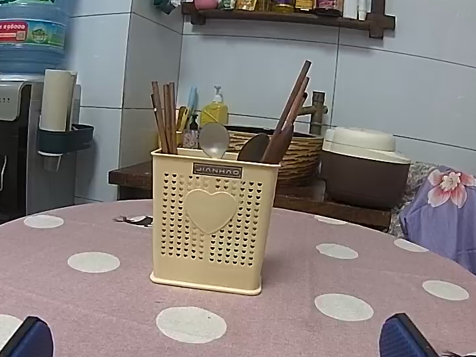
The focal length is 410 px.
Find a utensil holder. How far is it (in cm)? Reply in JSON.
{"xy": [210, 206], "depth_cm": 45.5}
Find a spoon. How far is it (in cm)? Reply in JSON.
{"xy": [214, 139], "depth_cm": 47.5}
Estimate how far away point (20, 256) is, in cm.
51.6
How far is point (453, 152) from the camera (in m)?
1.297
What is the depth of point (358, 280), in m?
0.537
